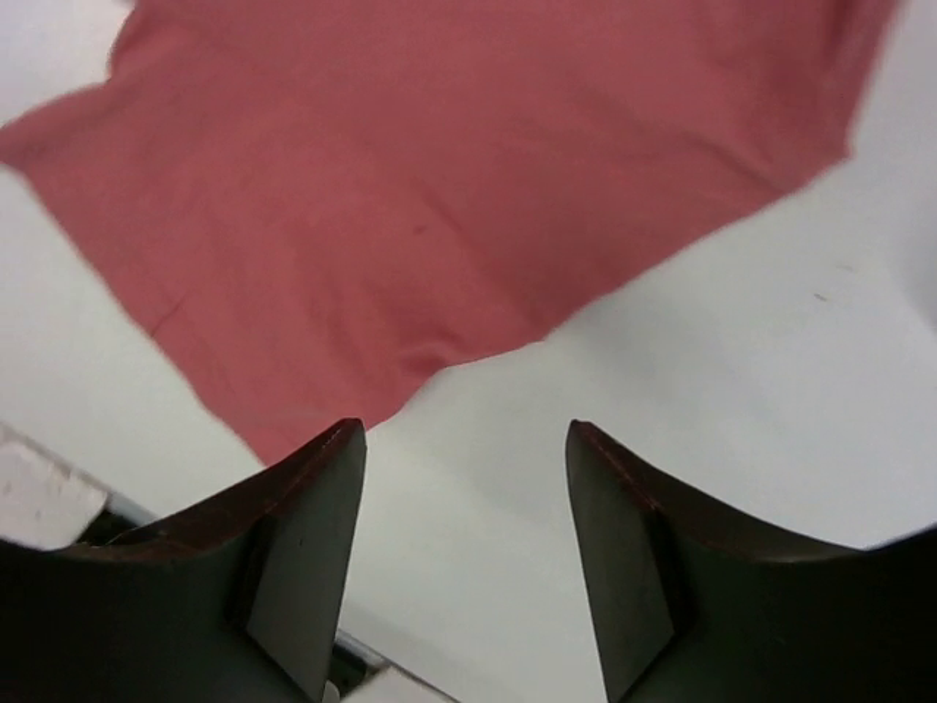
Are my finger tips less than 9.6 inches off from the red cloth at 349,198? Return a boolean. True
